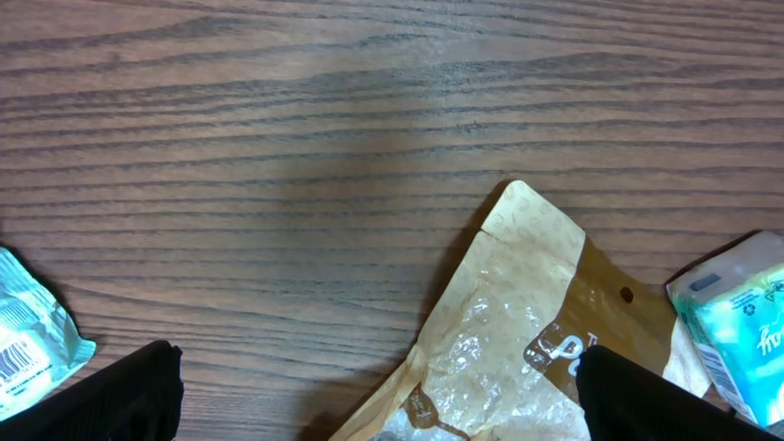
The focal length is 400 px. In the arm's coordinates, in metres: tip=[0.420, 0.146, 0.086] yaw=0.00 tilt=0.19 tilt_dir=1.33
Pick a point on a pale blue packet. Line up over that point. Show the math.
Pale blue packet: at (728, 293)
Spot straight below the gripper: (380, 247)
Offset right in the picture ≈ 0.145 m
Offset up in the picture ≈ -0.013 m
Picture right, in the arm's axes = (cos(yaw), sin(yaw)) = (cos(0.00), sin(0.00)) = (1.000, 0.000)
Picture up, in the arm's axes = (-sin(yaw), cos(yaw)) = (0.000, 1.000)
Move = offset right × picture right + offset up × picture up = 0.145 × (1.000, 0.000) + (-0.013) × (0.000, 1.000) = (0.145, -0.013) m
Goal = tip + move = (0.420, 0.146) + (0.145, -0.013) = (0.565, 0.133) m
Length of the move = √(0.145² + (-0.013)²) = 0.146 m
Already lined up (within 0.02 m)? 0.146 ≥ 0.02, so no
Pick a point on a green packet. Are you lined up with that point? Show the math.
Green packet: at (44, 350)
Spot straight below the gripper: (380, 247)
Offset right in the picture ≈ -0.151 m
Offset up in the picture ≈ -0.045 m
Picture right, in the arm's axes = (cos(yaw), sin(yaw)) = (cos(0.00), sin(0.00)) = (1.000, 0.000)
Picture up, in the arm's axes = (-sin(yaw), cos(yaw)) = (0.000, 1.000)
Move = offset right × picture right + offset up × picture up = -0.151 × (1.000, 0.000) + (-0.045) × (0.000, 1.000) = (-0.151, -0.045) m
Goal = tip + move = (0.420, 0.146) + (-0.151, -0.045) = (0.269, 0.101) m
Length of the move = √((-0.151)² + (-0.045)²) = 0.158 m
Lined up (within 0.02 m)? 0.158 ≥ 0.02, so no
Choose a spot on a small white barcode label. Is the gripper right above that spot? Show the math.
Small white barcode label: at (714, 363)
Spot straight below the gripper: (380, 247)
Offset right in the picture ≈ 0.154 m
Offset up in the picture ≈ -0.051 m
Picture right, in the arm's axes = (cos(yaw), sin(yaw)) = (cos(0.00), sin(0.00)) = (1.000, 0.000)
Picture up, in the arm's axes = (-sin(yaw), cos(yaw)) = (0.000, 1.000)
Move = offset right × picture right + offset up × picture up = 0.154 × (1.000, 0.000) + (-0.051) × (0.000, 1.000) = (0.154, -0.051) m
Goal = tip + move = (0.420, 0.146) + (0.154, -0.051) = (0.574, 0.095) m
Length of the move = √(0.154² + (-0.051)²) = 0.162 m
Lined up (within 0.02 m)? 0.162 ≥ 0.02, so no
